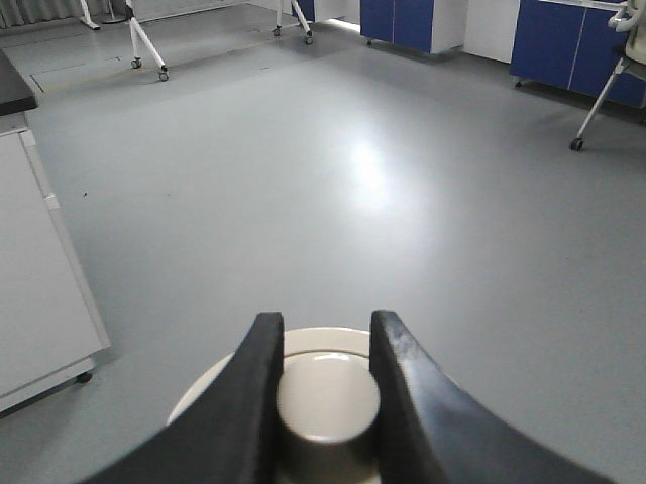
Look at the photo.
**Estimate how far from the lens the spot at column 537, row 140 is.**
roughly 248.6cm

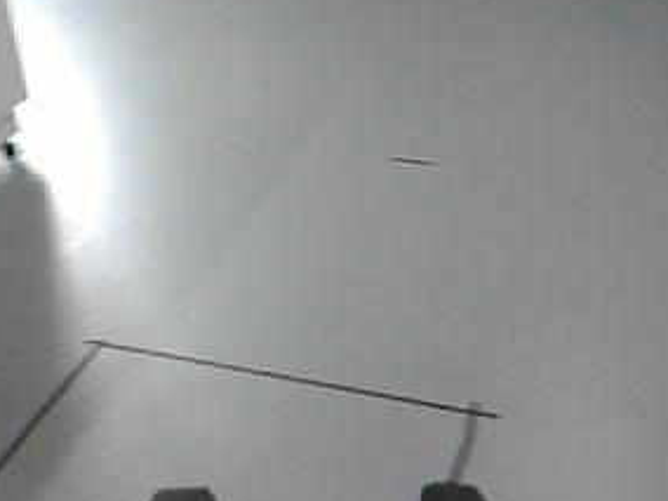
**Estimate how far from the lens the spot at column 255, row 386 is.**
roughly 172.3cm

